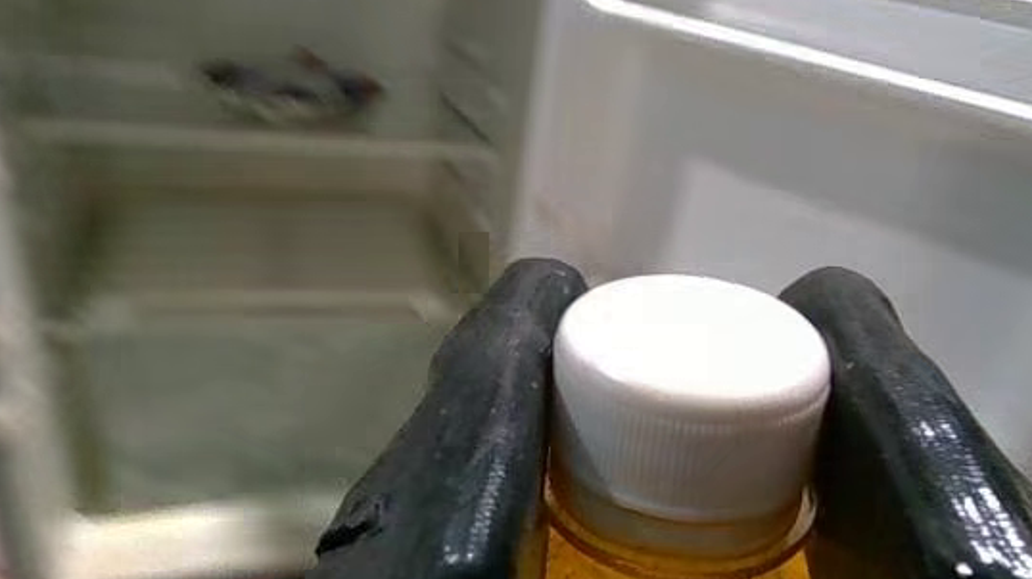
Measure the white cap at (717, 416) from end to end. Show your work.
Actual size ≈ 2.5 cm
Opposite edges: (554, 399), (818, 427)
Size in pixels = √((818 − 554)² + (427 − 399)²) = 265 px
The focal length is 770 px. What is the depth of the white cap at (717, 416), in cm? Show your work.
Distance = focal length × actual size ÷ size in pixels = 770 × 2.5 ÷ 265 = 7.3 cm
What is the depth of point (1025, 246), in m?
0.415
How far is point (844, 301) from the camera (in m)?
0.086
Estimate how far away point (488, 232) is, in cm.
78.6
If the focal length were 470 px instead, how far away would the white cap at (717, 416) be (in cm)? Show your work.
Distance = focal length × actual size ÷ size in pixels = 470 × 2.5 ÷ 265 = 4.4 cm
